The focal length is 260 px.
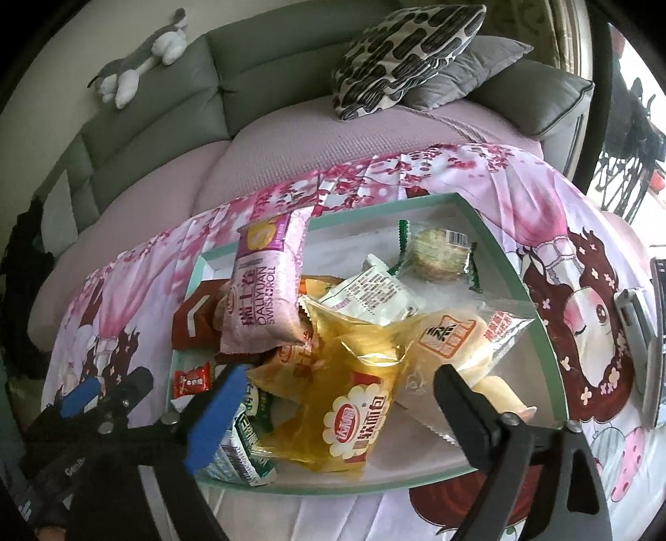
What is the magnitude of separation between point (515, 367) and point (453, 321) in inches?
3.01

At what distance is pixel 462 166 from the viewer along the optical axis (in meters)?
0.30

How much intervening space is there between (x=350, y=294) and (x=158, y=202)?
0.63 metres

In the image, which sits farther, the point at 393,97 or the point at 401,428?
the point at 393,97

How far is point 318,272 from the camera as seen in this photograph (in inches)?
9.48

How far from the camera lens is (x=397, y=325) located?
0.15m

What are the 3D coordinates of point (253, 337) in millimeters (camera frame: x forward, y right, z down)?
(144, -49, 26)

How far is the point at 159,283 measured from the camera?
0.30 meters

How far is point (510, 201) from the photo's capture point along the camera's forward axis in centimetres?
24.4

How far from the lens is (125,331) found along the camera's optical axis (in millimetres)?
266

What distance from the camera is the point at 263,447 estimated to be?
11.6cm

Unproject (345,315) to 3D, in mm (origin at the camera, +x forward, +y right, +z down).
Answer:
(162, 5, 14)

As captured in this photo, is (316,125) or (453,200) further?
(316,125)

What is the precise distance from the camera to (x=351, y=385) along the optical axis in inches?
4.26

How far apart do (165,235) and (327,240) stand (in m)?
0.31

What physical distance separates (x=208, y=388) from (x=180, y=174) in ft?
2.31

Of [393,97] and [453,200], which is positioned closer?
[453,200]
